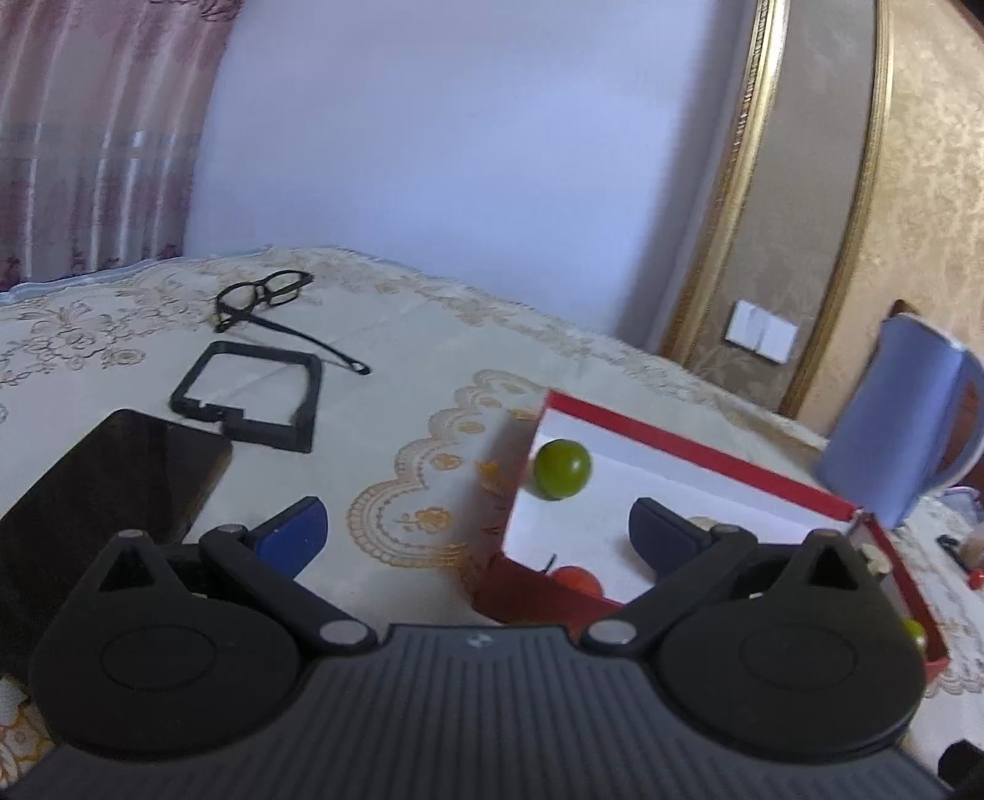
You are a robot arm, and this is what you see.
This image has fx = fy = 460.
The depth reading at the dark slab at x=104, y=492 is 14.3 centimeters.
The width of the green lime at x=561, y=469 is 3.3 centimeters.
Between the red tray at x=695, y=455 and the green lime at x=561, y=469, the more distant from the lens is the red tray.
